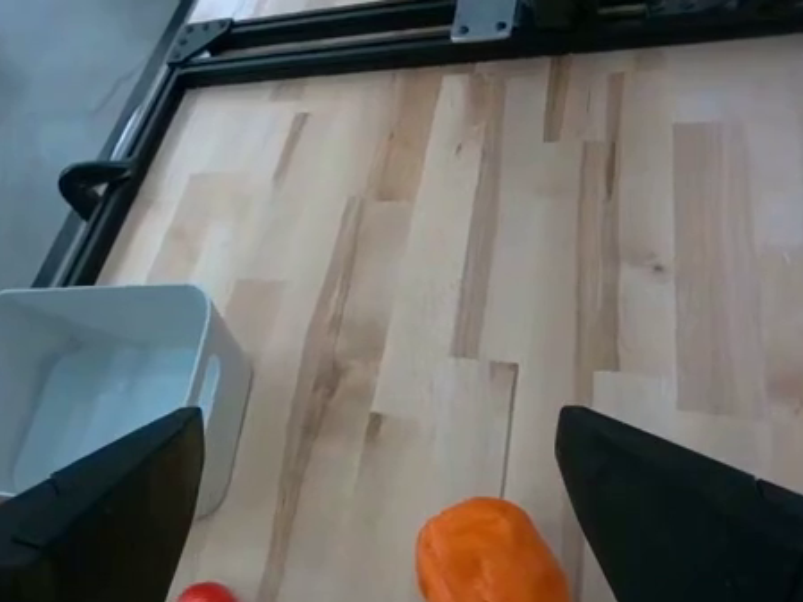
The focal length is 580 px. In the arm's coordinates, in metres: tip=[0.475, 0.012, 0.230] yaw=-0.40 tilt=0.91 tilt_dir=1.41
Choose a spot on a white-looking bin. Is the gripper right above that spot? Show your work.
White-looking bin: at (81, 359)
Going straight down, the gripper lands at: (472, 565)
Offset right in the picture ~ -0.293 m
Offset up in the picture ~ 0.174 m
Picture right, in the arm's axes = (cos(yaw), sin(yaw)) = (cos(-0.40), sin(-0.40)) = (0.921, -0.389)
Picture up, in the arm's axes = (-sin(yaw), cos(yaw)) = (0.389, 0.921)
Move = offset right * picture right + offset up * picture up = -0.293 * (0.921, -0.389) + 0.174 * (0.389, 0.921) = (-0.202, 0.274) m
Target = tip + move = (0.475, 0.012) + (-0.202, 0.274) = (0.273, 0.286) m
Length of the move = sqrt((-0.202)**2 + 0.274**2) = 0.340 m
Lined up (within 0.02 m)? 0.340 >= 0.02, so no
